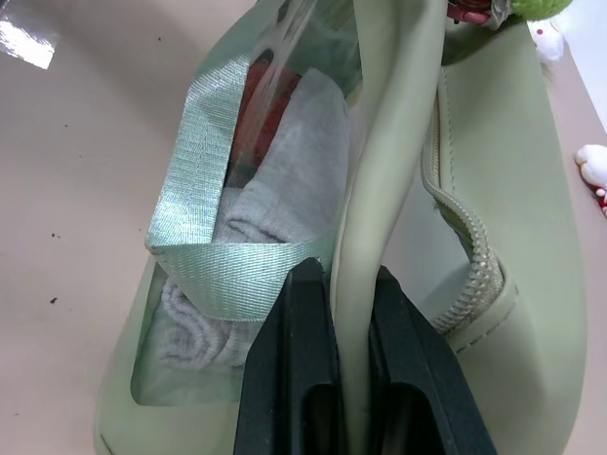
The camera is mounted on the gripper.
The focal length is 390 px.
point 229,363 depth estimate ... 12.7 cm
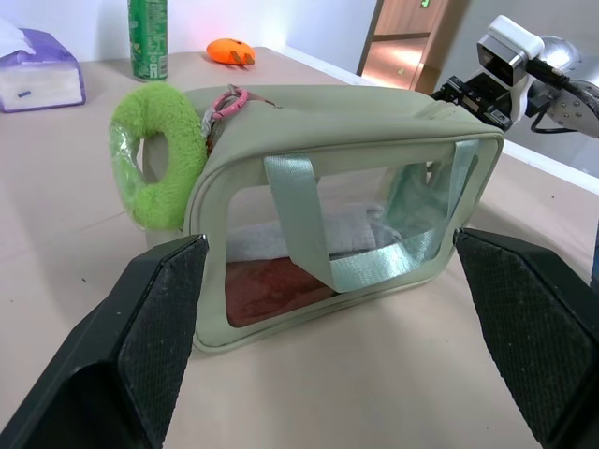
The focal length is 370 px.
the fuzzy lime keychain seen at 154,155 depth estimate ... 19.7 cm
